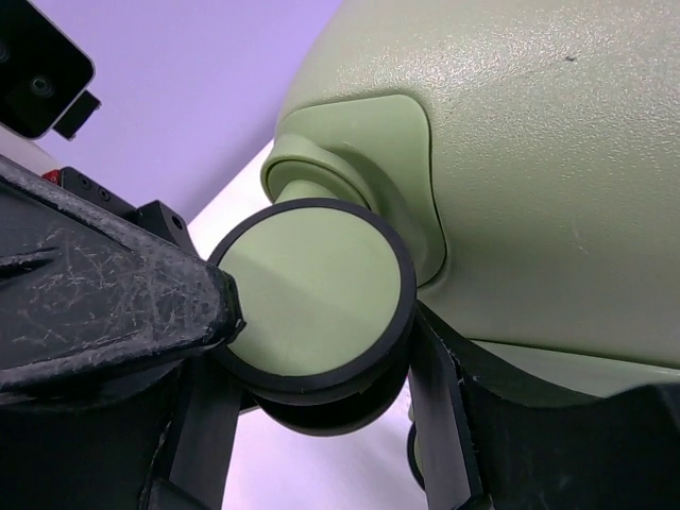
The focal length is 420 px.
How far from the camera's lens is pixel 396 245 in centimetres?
10.8

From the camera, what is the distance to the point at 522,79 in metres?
0.098

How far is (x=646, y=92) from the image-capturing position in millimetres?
87

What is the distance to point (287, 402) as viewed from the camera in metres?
0.094

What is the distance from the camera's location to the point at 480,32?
0.103 metres

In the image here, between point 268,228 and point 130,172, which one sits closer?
point 268,228

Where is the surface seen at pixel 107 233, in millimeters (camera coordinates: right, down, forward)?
(-43, -5, 77)

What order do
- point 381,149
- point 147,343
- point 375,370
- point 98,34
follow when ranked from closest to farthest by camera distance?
point 147,343, point 375,370, point 381,149, point 98,34

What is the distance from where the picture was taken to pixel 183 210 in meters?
0.602

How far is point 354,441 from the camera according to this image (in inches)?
11.62

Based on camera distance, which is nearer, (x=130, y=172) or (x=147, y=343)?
(x=147, y=343)

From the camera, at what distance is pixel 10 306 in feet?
0.240

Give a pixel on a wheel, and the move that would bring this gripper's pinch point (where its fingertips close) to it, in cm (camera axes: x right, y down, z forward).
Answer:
(313, 299), offset (-0.2, -0.9, -4.8)

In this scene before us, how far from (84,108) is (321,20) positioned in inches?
21.20

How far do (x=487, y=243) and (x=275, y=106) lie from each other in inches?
22.81

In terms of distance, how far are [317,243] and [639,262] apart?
0.081 m

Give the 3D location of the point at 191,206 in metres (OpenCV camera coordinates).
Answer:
(-0.217, -0.074, 0.606)

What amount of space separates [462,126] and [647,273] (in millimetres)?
59
